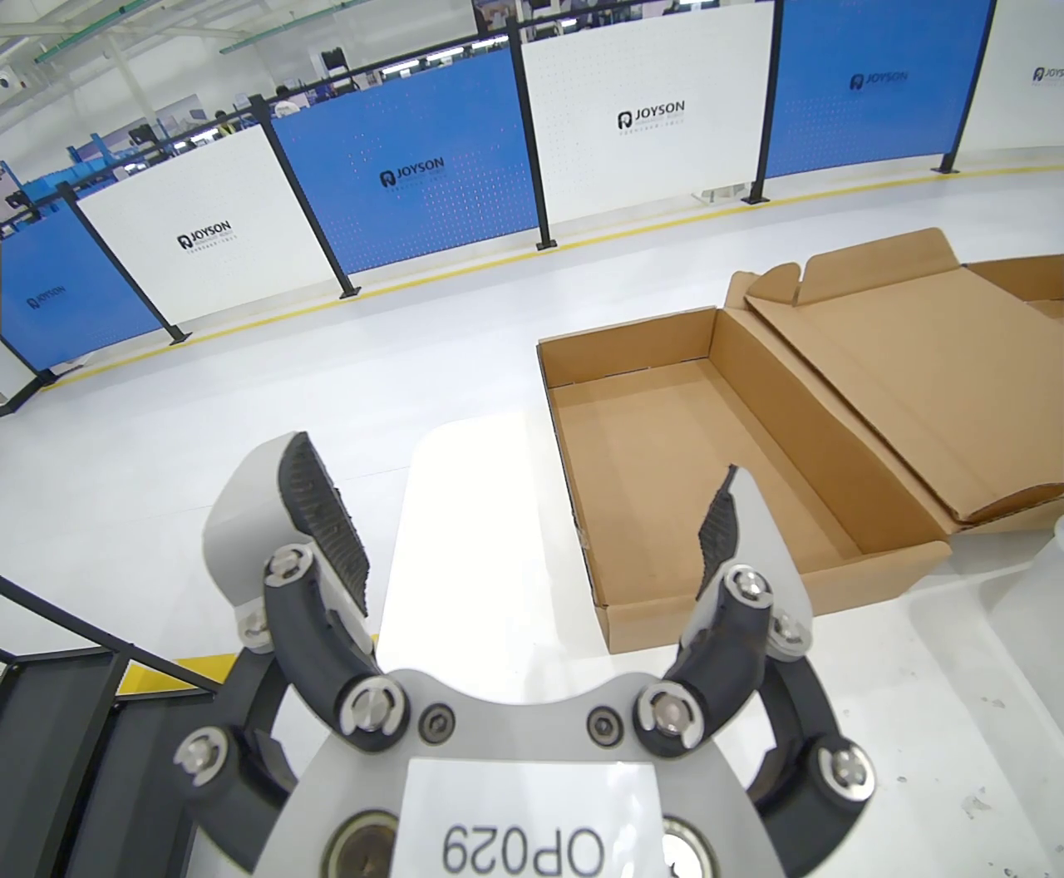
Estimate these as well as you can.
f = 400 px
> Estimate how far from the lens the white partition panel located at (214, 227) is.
254.7 cm.
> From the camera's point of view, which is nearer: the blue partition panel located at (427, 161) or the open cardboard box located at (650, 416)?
The open cardboard box.
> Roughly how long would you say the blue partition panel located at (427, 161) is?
144.2 cm.
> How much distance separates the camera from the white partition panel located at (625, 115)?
224.2 cm.
